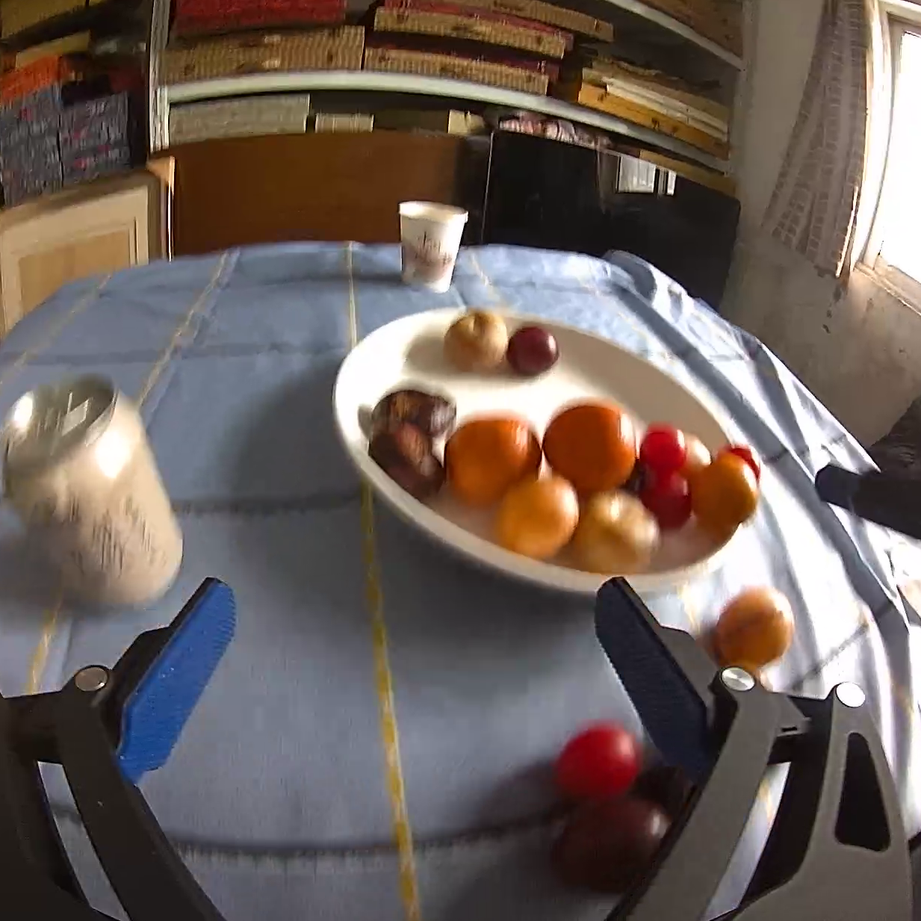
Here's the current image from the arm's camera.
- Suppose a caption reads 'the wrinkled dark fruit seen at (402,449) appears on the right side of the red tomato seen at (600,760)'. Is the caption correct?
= no
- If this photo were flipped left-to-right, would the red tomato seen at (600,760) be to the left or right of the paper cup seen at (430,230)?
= left
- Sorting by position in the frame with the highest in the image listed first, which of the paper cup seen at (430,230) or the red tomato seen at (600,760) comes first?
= the paper cup
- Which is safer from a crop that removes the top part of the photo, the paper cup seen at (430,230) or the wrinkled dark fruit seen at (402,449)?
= the wrinkled dark fruit
